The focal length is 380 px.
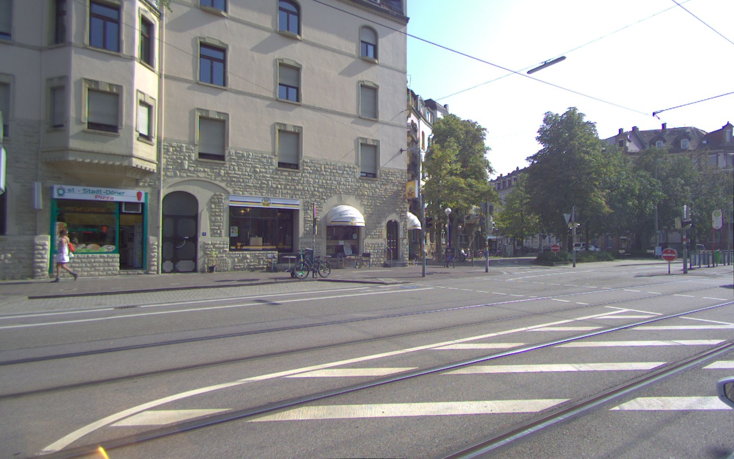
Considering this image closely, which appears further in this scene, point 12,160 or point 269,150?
point 269,150

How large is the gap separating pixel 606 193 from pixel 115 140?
125 ft

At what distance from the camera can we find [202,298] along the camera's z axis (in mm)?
11066

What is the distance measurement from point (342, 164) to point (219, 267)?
8.54 m

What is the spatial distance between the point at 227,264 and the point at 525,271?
1478cm

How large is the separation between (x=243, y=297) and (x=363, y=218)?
39.1ft

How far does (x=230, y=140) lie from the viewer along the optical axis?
1829 centimetres

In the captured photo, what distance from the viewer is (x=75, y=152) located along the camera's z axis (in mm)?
14147

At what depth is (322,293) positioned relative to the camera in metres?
11.4

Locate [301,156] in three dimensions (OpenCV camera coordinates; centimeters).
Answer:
(-371, -393, 2024)

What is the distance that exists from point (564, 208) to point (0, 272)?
36032 mm

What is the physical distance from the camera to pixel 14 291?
10968 millimetres

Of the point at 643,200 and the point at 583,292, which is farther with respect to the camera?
the point at 643,200

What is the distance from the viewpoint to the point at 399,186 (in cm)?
2369

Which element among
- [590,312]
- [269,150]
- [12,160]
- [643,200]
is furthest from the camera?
[643,200]

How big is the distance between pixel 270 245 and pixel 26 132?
417 inches

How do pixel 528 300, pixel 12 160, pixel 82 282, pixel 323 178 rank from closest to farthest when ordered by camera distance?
pixel 528 300 < pixel 82 282 < pixel 12 160 < pixel 323 178

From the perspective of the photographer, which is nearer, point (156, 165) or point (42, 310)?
point (42, 310)

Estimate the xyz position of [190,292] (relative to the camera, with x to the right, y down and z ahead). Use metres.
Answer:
(-5.84, 1.87, 12.28)

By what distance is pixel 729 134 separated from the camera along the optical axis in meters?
61.1

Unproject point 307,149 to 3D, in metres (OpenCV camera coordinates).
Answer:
(-3.37, -4.33, 20.48)

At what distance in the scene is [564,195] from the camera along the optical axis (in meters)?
34.6

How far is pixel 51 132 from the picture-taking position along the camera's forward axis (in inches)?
558
